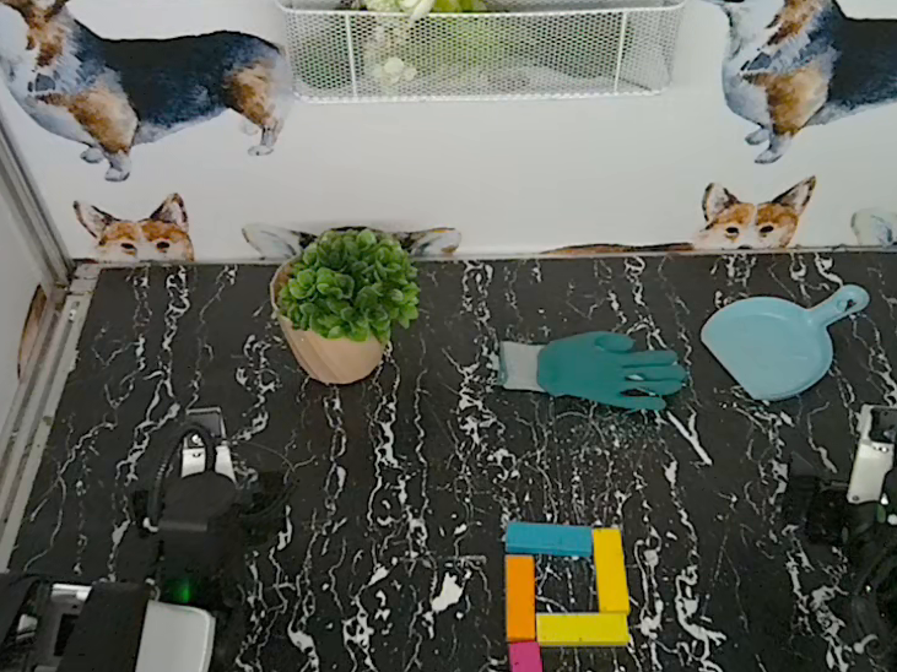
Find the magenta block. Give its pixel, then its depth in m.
(529, 665), 0.876 m
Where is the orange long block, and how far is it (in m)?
(520, 569), 0.950 m
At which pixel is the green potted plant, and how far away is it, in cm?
(338, 308), 97.5 cm
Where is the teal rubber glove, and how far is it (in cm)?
(625, 372), 110.3 cm
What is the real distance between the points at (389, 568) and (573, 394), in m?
0.30
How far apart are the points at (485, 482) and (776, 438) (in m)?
0.34
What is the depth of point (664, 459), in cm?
104.3
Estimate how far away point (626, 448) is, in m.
1.05
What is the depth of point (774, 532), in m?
0.98
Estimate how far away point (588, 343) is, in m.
1.13
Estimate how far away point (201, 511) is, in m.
0.73
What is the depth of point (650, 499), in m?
1.00
